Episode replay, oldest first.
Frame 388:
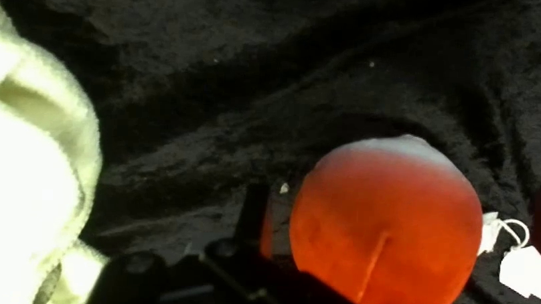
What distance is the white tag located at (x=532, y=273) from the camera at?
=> 266 mm, roughly.
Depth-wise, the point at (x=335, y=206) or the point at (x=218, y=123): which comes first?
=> The point at (x=335, y=206), it seems.
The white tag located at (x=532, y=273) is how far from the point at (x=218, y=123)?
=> Best guess: 194 mm.
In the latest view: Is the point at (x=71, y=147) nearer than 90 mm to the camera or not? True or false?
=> false
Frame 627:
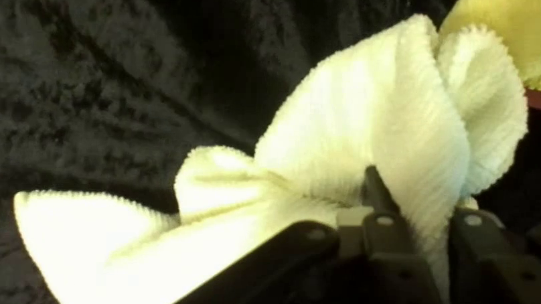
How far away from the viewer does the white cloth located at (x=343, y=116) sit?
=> Roughly 165 mm from the viewpoint.
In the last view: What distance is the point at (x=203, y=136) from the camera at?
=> The depth is 235 mm.
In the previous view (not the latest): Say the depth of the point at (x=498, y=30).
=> About 182 mm.
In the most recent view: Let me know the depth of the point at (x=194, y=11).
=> Somewhere near 220 mm.
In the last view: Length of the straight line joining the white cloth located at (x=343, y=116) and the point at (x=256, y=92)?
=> Looks like 70 mm.
